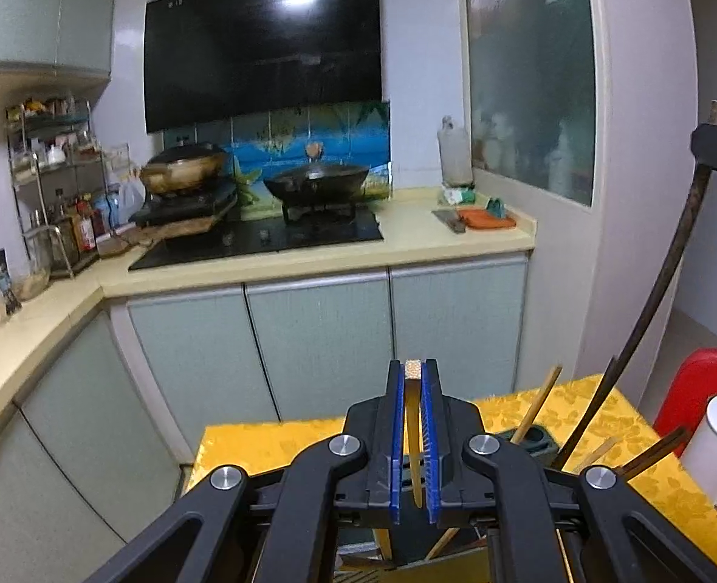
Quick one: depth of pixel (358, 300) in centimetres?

93.6cm

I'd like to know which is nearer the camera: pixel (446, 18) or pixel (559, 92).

Pixel (559, 92)

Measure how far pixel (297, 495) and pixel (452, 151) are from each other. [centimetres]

132.8cm

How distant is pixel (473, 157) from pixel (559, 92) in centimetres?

61.5cm

